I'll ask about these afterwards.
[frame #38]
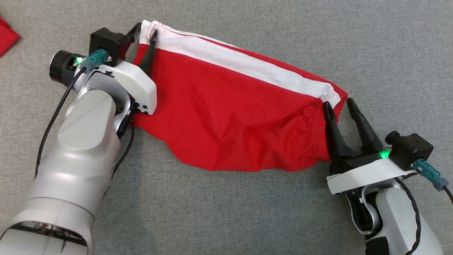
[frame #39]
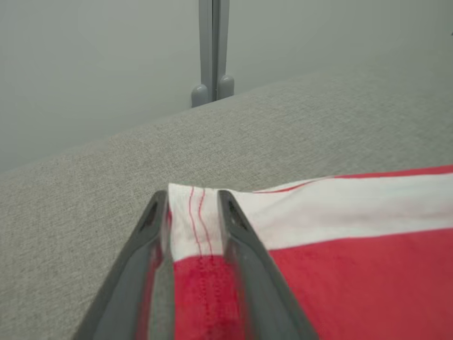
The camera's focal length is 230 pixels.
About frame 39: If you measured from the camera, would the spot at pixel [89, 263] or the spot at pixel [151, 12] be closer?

Weighing the spot at pixel [89, 263] against the spot at pixel [151, 12] for camera distance, the nearer is the spot at pixel [89, 263].

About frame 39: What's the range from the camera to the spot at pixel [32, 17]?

The depth at the spot at pixel [32, 17] is 29.2 centimetres.

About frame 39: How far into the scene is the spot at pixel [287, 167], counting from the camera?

The distance between the lens and the spot at pixel [287, 167] is 16.5 centimetres.

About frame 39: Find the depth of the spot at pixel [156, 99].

The depth of the spot at pixel [156, 99] is 48.2 centimetres.

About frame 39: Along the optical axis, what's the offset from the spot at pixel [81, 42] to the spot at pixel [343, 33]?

Compared with the spot at pixel [81, 42], the spot at pixel [343, 33] is farther from the lens by 31.3 centimetres.

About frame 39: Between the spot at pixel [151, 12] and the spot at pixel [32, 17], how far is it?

A straight line from the spot at pixel [32, 17] to the spot at pixel [151, 12] would be 17.8 centimetres long.

